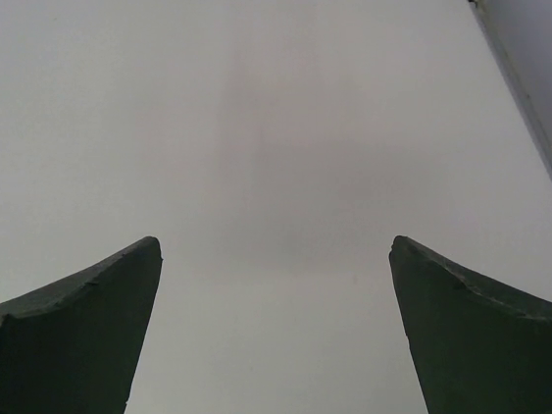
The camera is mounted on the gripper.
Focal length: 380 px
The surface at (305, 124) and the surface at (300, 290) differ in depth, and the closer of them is the surface at (300, 290).
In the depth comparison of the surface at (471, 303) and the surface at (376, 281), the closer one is the surface at (471, 303).
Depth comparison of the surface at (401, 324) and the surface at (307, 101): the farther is the surface at (307, 101).
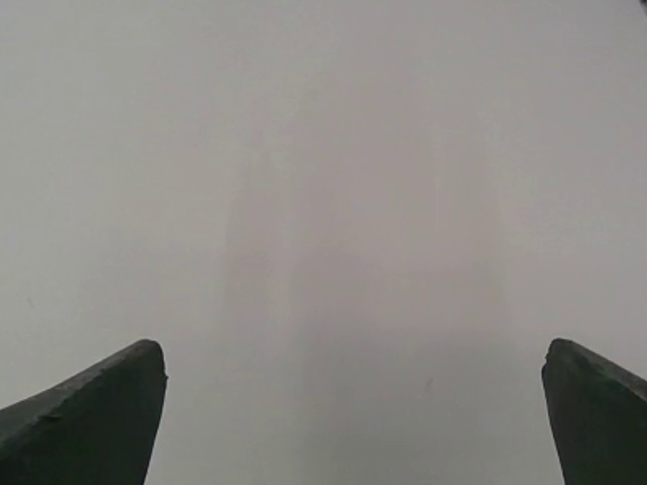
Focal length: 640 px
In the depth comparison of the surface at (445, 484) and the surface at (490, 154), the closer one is the surface at (445, 484).
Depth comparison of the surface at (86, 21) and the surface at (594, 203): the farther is the surface at (86, 21).
